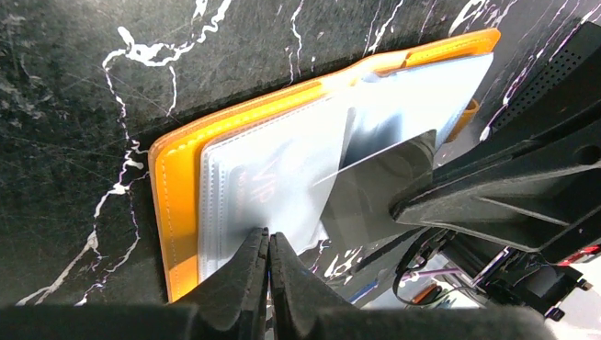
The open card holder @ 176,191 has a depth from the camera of 10.9 cm.
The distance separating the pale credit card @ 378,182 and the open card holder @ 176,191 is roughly 9.9 cm.
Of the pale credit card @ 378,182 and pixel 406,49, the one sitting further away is the pale credit card @ 378,182.
